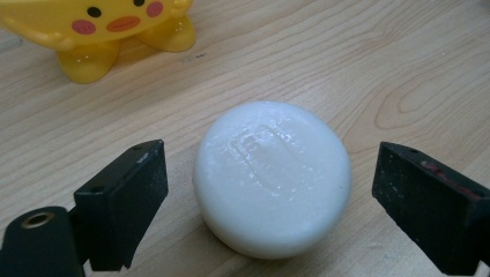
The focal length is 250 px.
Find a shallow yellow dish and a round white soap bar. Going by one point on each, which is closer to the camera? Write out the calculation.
Shallow yellow dish: at (80, 27), depth ≈ 12.0 cm
Round white soap bar: at (273, 164), depth ≈ 9.6 cm
Comparison: 9.6 < 12.0
Answer: round white soap bar
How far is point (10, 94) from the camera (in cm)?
15.0
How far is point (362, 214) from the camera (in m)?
0.125
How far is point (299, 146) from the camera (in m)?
0.100
